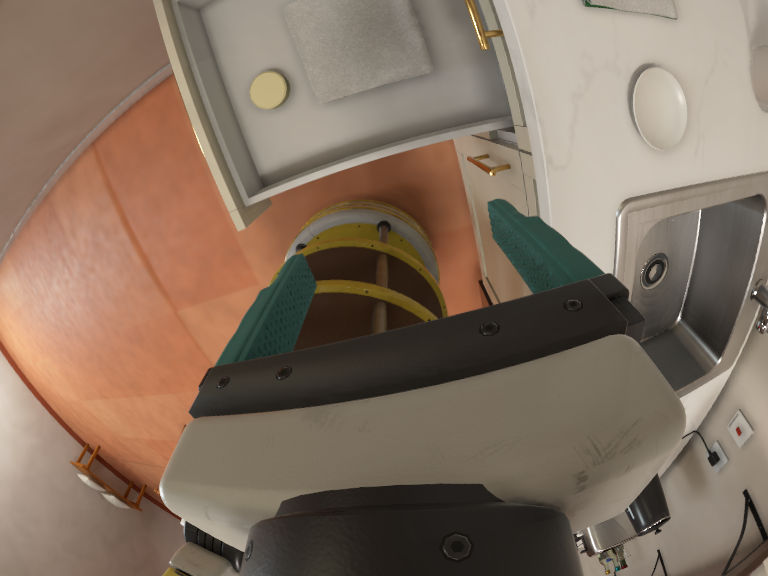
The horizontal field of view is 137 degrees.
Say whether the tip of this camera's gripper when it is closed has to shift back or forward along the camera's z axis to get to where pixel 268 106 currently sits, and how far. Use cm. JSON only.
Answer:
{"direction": "forward", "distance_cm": 28.3}

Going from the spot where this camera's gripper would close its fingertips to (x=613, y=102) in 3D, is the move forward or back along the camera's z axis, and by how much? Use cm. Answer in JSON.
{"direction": "forward", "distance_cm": 4.6}

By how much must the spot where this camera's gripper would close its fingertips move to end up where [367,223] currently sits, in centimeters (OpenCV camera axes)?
(-6.3, -18.9, 86.5)

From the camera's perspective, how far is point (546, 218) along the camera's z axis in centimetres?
31.3

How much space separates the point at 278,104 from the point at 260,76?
6.4 centimetres

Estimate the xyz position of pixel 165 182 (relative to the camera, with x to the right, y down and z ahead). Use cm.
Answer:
(-97.6, -47.1, 114.4)

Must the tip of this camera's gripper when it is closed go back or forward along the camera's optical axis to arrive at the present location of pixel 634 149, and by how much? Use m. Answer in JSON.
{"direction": "forward", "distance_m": 0.069}

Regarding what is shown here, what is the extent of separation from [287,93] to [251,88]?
6.6 centimetres

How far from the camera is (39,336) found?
174.4cm

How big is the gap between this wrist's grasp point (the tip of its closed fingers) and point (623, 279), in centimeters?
33.7

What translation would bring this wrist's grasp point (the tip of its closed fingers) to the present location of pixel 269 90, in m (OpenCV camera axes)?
(-0.204, -0.313, 0.268)

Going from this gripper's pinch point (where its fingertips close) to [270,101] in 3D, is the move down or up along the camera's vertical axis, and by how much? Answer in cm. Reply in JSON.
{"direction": "up", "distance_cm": 29.6}

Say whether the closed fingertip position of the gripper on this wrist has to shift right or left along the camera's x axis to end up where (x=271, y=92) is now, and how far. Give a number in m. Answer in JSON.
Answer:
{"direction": "left", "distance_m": 0.201}

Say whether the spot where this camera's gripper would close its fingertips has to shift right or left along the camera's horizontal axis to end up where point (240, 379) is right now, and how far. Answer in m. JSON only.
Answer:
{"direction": "left", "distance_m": 0.047}

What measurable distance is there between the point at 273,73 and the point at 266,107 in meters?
0.063

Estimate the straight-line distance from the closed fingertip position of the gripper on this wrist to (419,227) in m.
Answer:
1.020

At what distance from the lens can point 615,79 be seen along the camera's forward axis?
0.711 feet

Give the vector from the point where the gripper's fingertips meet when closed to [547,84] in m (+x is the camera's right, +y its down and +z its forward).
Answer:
(0.146, -0.166, 0.047)

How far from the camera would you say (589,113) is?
0.240m

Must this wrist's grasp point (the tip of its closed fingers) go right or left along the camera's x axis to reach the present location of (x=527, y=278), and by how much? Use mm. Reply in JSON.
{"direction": "right", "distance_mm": 53}
